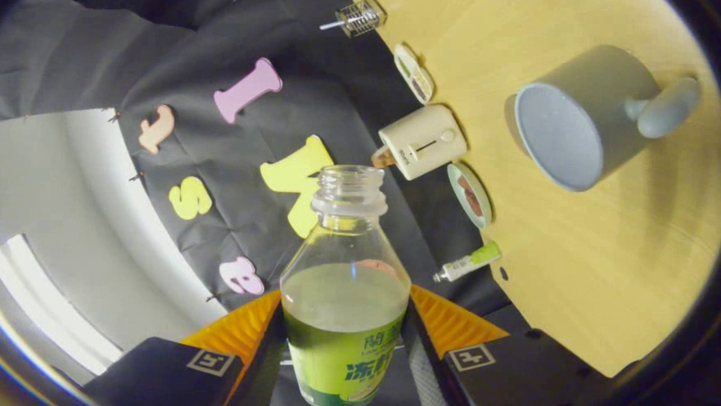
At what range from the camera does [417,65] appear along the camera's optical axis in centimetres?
53.0

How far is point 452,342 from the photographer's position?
87mm

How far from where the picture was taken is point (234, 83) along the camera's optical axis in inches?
31.70

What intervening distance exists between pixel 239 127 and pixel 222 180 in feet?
0.88

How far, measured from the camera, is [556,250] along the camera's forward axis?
0.37 m

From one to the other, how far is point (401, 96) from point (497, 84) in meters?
0.48

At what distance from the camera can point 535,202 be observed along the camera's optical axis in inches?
15.91

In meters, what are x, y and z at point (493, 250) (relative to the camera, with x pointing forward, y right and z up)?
(0.667, 0.373, -0.161)

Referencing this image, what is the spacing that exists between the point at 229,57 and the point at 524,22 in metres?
1.00

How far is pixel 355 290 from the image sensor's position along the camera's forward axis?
4.24 inches

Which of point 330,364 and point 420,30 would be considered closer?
point 330,364

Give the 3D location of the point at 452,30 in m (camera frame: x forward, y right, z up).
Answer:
(0.316, 0.155, 0.310)

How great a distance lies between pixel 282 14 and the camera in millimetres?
673

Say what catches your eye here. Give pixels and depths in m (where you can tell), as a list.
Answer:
- cream toaster-like box [422,142]: 0.510 m
- small round dish [469,195]
- clear uncapped bottle [345,290]
- small tube [469,262]: 0.665 m
- grey cup [580,122]

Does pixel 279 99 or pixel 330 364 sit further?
pixel 279 99

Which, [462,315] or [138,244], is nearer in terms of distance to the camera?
[462,315]

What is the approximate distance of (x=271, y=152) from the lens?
89.7 centimetres

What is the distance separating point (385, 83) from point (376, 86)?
3.4 centimetres
